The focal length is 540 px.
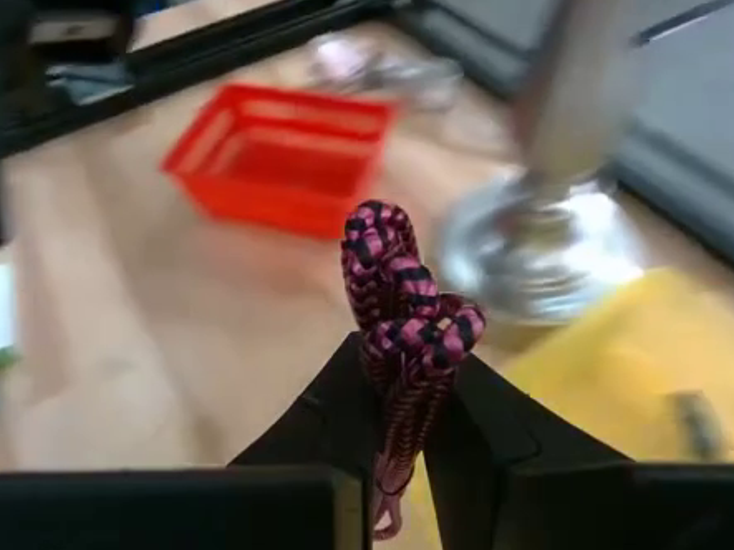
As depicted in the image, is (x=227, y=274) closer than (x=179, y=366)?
No

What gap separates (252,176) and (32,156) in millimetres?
224

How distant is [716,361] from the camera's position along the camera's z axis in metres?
0.324

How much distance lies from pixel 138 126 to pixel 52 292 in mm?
198

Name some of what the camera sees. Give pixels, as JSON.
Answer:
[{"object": "pink-and-black braided cord", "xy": [400, 289]}]

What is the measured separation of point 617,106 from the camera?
25.0cm

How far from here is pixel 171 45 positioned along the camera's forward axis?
563 mm

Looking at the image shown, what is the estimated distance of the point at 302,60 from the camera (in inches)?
22.16

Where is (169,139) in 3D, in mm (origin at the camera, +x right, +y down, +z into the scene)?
(-184, -126, 495)

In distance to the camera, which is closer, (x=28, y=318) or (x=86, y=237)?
(x=28, y=318)

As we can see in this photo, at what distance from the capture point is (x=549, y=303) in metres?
0.322

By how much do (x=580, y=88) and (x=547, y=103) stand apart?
0.051ft

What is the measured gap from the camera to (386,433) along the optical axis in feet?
0.272

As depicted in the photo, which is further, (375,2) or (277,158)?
(375,2)

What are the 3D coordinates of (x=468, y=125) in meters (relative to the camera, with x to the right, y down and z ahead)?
(0.090, -0.134, 0.482)

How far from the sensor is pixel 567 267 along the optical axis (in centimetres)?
33.0

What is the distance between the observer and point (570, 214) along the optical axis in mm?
308

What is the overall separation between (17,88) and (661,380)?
351mm
